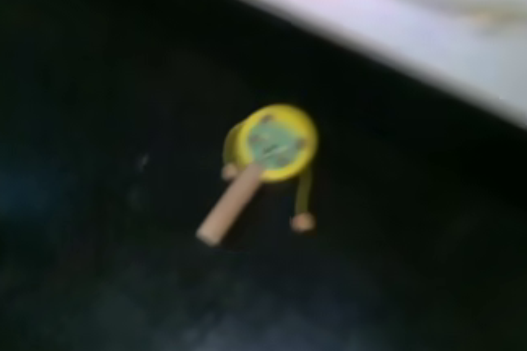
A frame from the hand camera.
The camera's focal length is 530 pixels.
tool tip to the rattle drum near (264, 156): 26.6 cm.
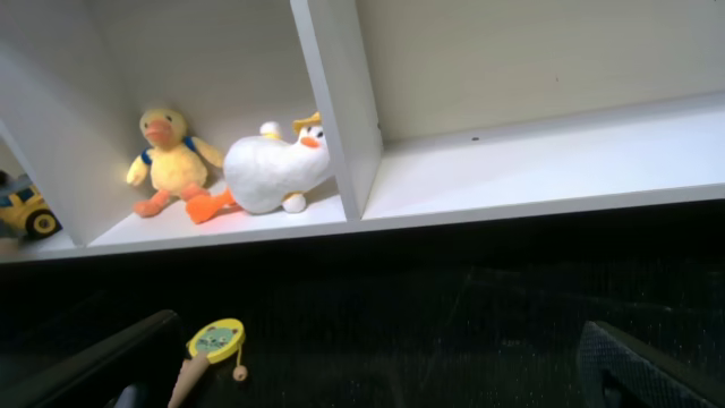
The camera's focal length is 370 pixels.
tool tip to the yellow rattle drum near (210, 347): 27.7 cm.
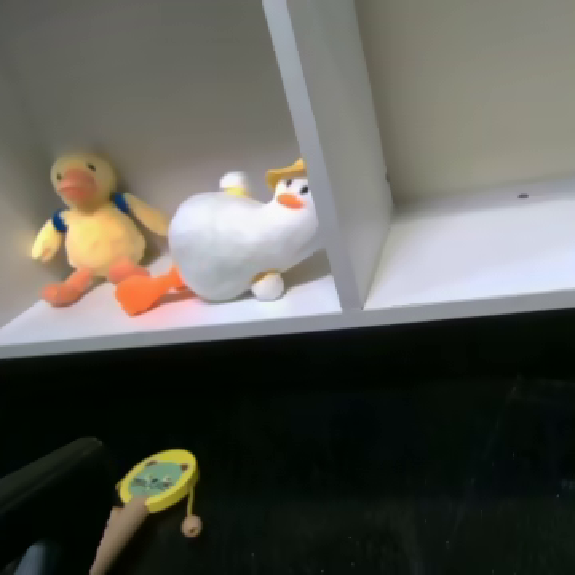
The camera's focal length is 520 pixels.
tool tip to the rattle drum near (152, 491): 27.5 cm.
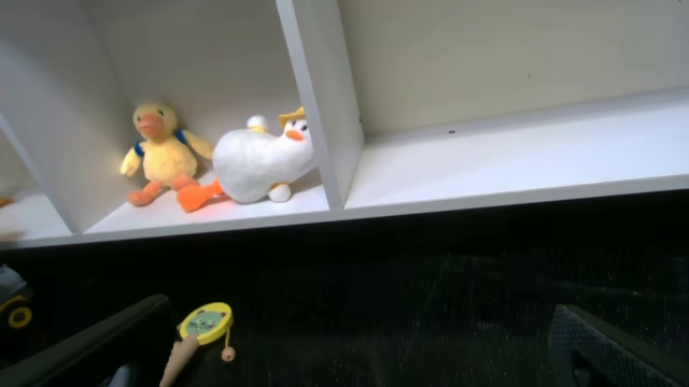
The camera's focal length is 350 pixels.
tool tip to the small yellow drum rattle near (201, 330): 27.5 cm.
